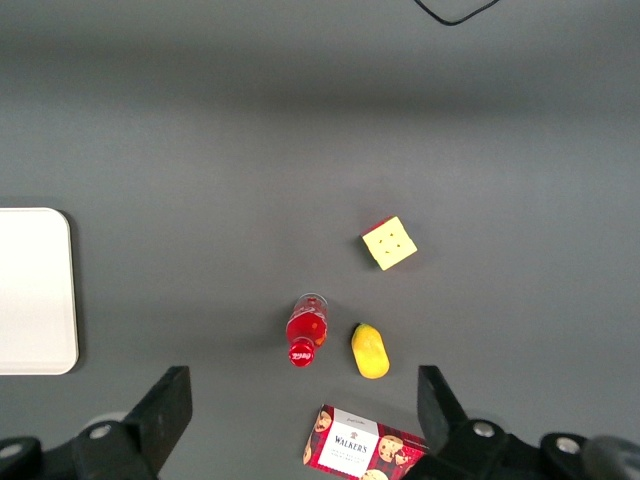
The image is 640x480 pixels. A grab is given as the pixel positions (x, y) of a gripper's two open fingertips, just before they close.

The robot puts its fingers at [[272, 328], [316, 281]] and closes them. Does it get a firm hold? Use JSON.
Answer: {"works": false, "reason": "misses"}

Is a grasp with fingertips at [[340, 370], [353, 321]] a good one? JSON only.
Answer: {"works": false, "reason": "misses"}

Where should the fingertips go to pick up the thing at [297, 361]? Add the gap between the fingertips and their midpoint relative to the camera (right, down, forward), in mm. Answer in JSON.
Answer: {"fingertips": [[283, 340], [323, 348]], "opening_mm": 48, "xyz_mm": [-25, 122, 452]}

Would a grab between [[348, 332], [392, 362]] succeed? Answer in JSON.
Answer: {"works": true}

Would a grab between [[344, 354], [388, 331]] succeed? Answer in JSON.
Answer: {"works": true}

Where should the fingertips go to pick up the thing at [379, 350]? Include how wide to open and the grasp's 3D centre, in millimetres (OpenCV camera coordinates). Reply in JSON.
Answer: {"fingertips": [[347, 355], [389, 342]], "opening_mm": 66, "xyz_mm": [67, 167, 592]}

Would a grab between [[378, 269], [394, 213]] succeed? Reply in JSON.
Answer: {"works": true}

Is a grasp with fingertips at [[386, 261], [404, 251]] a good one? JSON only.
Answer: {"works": false, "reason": "too_narrow"}

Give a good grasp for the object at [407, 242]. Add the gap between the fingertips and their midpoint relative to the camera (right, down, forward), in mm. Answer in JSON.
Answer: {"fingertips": [[364, 255], [408, 228]], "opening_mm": 77, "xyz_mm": [91, 2, 571]}

